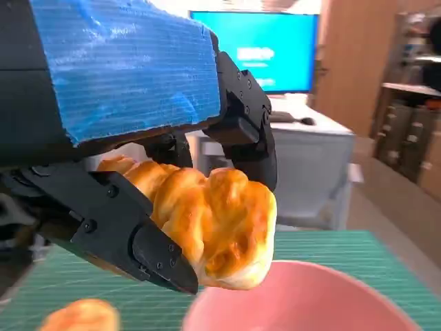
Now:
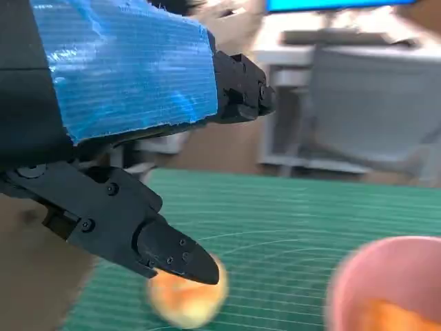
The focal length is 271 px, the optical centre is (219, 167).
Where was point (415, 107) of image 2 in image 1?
[315, 169]
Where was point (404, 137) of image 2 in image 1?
[311, 195]
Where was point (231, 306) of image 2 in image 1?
out of view
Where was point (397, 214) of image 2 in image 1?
[289, 253]
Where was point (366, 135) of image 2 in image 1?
[282, 195]
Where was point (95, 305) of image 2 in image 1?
out of view
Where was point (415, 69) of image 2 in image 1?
[309, 140]
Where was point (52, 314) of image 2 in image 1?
out of view
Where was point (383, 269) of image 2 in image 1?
[257, 291]
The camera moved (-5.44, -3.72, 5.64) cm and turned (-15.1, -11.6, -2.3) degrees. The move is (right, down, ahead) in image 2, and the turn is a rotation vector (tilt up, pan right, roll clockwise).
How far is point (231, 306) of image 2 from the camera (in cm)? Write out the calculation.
In image 1: out of view, so can't triangulate
Depth by eye ≈ 28.8 cm
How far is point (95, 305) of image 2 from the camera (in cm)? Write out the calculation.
In image 1: out of view, so can't triangulate
Depth by eye ≈ 28.7 cm
